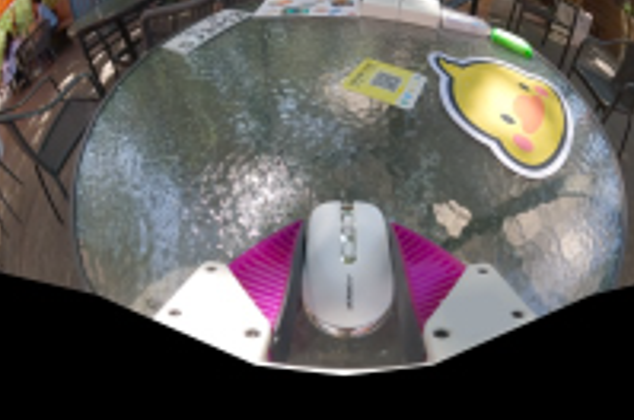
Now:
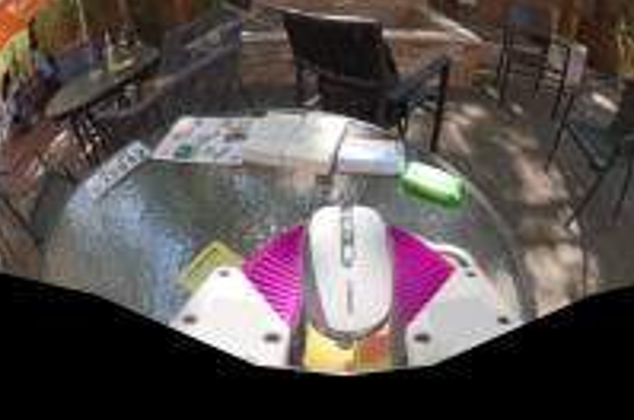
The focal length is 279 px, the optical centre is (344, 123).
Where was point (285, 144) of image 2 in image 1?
[398, 4]
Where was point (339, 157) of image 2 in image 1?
[443, 17]
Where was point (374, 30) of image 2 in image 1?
out of view
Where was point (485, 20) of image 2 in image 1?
out of view
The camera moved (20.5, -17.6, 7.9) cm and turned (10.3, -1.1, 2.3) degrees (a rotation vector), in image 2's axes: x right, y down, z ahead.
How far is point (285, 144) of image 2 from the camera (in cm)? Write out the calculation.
Match in image 1: (398, 4)
Lens distortion: too large to triangulate
Estimated depth ≈ 45.3 cm
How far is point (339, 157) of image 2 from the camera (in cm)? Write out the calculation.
Match in image 1: (443, 17)
Lens distortion: too large to triangulate
Estimated depth ≈ 43.9 cm
